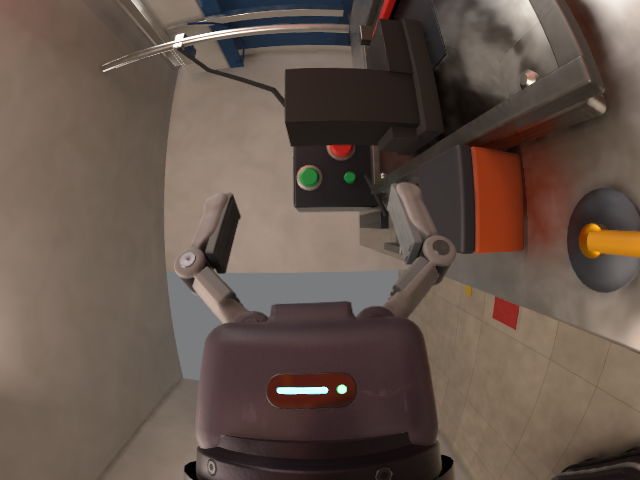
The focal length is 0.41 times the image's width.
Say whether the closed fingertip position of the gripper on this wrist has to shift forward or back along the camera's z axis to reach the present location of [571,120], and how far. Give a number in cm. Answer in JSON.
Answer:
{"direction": "forward", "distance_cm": 2.8}

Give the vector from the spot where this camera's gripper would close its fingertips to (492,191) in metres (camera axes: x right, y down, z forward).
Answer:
(0.196, -0.035, 0.130)

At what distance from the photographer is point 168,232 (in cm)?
250.9

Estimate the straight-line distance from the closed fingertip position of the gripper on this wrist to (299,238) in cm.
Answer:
245.1

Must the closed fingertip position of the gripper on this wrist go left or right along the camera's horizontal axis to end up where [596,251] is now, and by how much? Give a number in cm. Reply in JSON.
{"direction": "right", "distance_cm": 21.8}

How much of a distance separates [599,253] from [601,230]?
1.8 cm

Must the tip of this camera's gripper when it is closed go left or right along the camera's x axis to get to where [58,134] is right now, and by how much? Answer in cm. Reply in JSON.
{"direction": "left", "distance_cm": 170.6}

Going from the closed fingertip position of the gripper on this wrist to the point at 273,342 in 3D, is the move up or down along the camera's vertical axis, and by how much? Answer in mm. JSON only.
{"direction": "down", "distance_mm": 42}

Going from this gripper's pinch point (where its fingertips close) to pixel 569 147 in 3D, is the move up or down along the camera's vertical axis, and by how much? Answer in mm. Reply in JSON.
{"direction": "up", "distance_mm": 74}

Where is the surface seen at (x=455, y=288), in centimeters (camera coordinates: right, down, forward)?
(106.0, 38.0, 186.4)

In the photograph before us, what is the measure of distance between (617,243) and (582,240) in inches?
1.51

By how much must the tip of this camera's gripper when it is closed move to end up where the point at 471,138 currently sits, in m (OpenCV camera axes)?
(0.180, -0.100, 0.140)

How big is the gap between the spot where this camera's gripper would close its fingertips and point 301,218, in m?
2.447

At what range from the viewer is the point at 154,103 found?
7.128 ft

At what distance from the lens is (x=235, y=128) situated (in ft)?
8.134

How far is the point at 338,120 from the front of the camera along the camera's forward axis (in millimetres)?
372

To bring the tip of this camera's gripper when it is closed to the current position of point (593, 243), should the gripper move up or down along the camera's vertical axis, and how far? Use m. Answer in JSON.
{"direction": "down", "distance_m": 0.022}

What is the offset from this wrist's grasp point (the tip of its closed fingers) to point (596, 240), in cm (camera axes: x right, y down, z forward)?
(21.3, 1.9, 0.3)

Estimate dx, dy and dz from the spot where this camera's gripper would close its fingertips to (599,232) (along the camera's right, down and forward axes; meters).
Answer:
(0.216, 0.013, 0.002)
